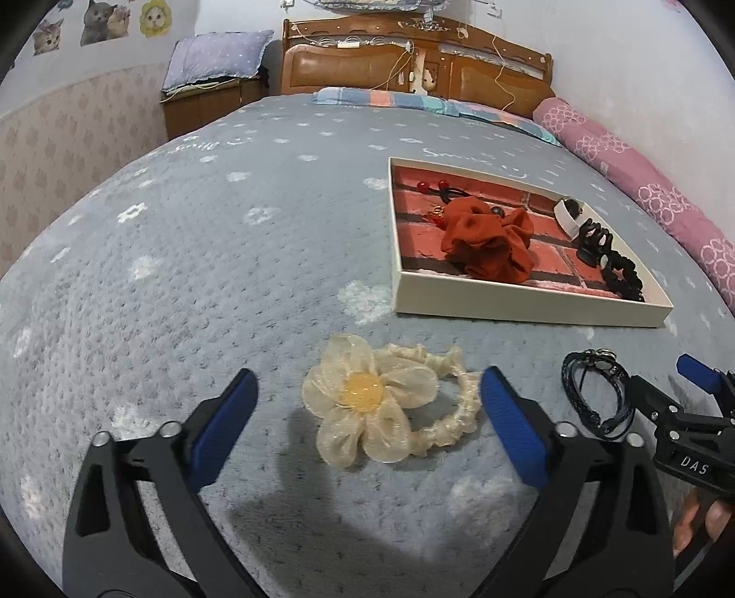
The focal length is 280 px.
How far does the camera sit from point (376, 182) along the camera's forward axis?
1.169 ft

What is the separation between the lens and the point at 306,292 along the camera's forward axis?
0.196m

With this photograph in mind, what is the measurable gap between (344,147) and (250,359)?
0.457 m

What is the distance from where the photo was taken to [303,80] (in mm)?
1304

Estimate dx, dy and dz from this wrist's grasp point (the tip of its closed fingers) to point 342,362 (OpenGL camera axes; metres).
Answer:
(-0.012, 0.001, -0.007)

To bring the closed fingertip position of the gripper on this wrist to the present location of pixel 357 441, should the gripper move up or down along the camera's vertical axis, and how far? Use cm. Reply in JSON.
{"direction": "down", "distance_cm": 3.2}

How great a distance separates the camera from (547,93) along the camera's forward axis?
1.229 m

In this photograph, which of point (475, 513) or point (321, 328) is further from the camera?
point (321, 328)

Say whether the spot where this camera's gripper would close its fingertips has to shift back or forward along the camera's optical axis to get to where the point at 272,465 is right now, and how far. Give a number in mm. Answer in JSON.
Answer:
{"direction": "back", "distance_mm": 20}

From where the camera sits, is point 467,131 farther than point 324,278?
Yes

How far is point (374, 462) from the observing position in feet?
0.389

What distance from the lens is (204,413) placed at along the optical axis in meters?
0.072

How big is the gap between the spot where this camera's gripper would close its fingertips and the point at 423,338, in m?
0.059

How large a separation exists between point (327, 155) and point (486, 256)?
1.182 ft

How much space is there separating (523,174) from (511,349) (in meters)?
0.515

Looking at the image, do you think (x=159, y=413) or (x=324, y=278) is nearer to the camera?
(x=159, y=413)

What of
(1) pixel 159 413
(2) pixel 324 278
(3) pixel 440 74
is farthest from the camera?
(3) pixel 440 74

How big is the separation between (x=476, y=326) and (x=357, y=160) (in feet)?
1.167

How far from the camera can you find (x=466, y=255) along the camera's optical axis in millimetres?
201

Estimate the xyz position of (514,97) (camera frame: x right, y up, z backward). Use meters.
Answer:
(0.904, 1.205, -1.269)

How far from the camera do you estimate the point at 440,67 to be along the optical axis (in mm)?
1261

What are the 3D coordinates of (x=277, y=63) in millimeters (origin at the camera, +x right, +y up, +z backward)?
(-559, 1425, -1273)

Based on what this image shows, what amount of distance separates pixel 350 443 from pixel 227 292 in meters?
0.137

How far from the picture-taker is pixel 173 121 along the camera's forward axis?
3.990ft

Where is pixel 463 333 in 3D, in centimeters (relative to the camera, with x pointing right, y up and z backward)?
(6.3, -2.7, -18.0)

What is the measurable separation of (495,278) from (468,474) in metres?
0.146

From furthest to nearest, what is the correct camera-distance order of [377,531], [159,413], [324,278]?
[324,278] > [159,413] > [377,531]
